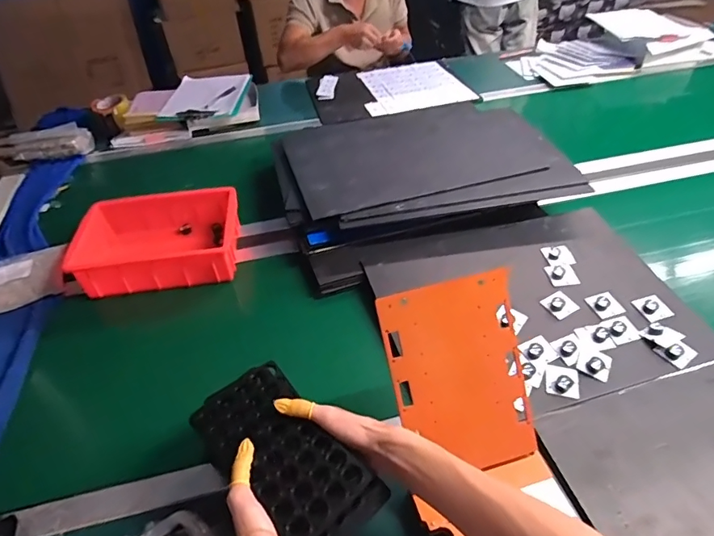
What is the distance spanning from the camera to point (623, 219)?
1.336 meters

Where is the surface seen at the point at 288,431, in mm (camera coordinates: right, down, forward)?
(-75, 181, 522)

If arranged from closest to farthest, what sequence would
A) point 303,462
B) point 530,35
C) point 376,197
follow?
1. point 303,462
2. point 376,197
3. point 530,35

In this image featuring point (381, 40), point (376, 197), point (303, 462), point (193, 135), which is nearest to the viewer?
point (303, 462)

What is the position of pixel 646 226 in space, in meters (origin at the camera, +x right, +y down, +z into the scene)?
(0.802, -0.115, 1.310)

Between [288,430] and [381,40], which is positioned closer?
[288,430]

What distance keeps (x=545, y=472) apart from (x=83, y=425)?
1050 millimetres

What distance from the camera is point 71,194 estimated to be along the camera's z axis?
114.1 centimetres

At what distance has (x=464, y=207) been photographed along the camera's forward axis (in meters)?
0.914

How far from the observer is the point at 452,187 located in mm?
946

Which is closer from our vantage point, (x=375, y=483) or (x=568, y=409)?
(x=375, y=483)

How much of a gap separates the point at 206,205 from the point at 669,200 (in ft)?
3.722

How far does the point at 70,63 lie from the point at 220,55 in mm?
700

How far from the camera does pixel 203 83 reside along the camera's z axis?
4.523 feet

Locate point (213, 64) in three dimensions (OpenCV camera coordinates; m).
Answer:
(-0.752, -1.066, 2.481)

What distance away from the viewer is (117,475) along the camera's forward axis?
45.38 inches

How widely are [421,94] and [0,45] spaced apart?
2.006 m

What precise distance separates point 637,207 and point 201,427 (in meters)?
1.247

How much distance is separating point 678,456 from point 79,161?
1.369 meters

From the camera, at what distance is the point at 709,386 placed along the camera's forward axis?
66.6 centimetres

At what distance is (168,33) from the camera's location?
236.3 cm

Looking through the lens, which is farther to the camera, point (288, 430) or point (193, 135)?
point (193, 135)

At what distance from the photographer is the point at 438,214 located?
0.906 meters
